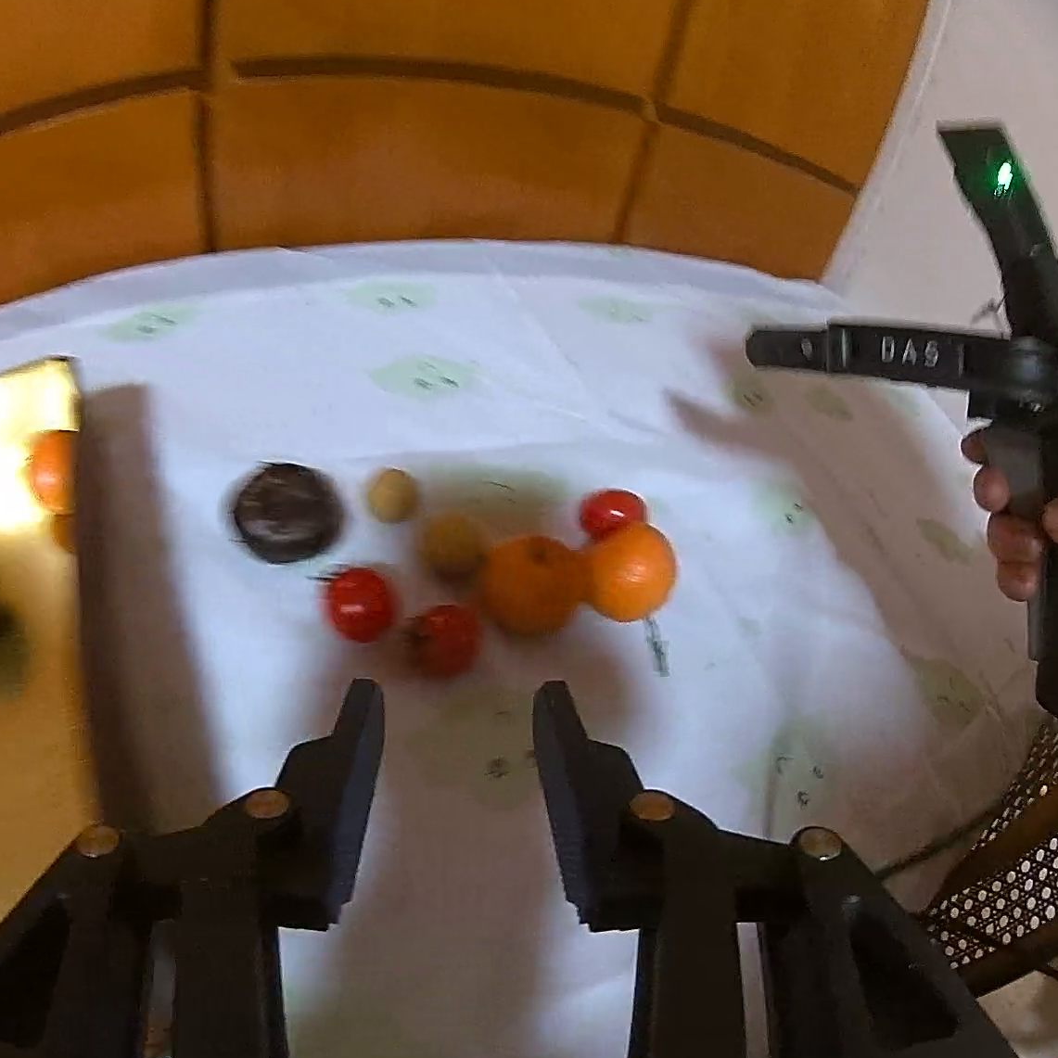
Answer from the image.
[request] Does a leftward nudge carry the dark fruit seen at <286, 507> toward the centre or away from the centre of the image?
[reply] away from the centre
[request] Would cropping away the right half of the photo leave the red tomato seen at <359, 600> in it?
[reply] yes
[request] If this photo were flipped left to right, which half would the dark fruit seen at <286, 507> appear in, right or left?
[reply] right
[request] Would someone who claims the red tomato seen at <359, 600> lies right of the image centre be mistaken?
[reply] yes
